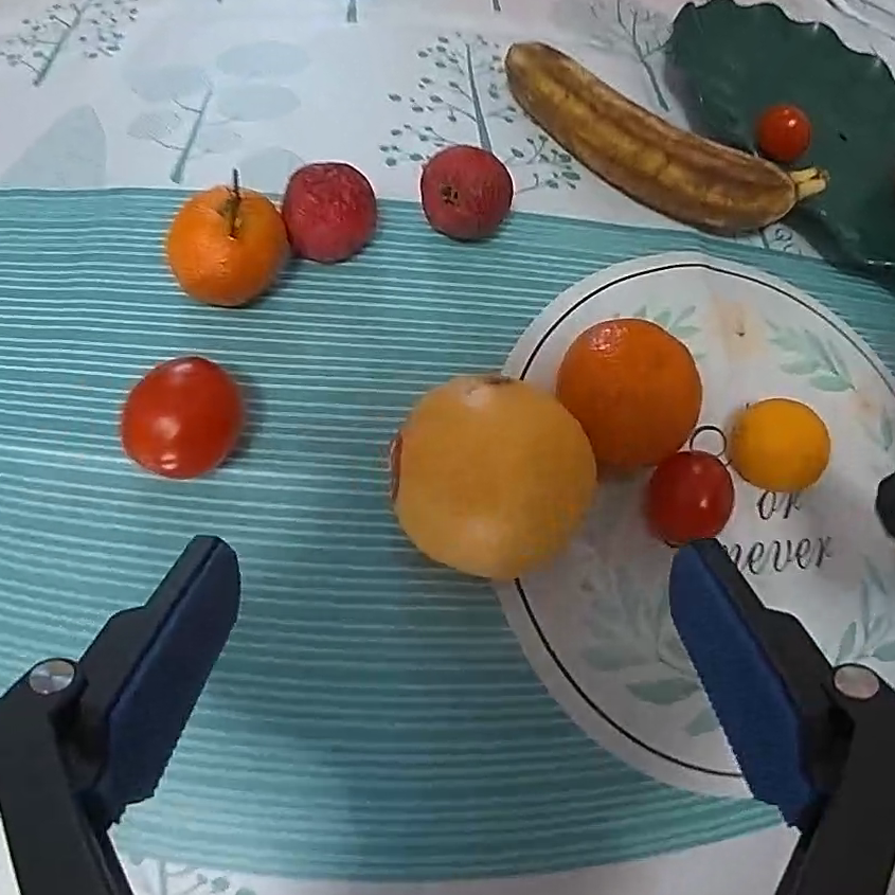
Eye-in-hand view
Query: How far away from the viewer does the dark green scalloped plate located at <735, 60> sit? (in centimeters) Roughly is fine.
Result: 33 cm
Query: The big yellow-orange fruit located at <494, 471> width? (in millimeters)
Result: 49 mm
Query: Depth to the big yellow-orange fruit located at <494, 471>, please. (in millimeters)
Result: 148 mm
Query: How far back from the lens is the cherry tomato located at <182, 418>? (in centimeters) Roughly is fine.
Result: 16 cm
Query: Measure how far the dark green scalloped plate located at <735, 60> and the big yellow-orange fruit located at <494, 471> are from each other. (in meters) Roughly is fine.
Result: 0.32 m
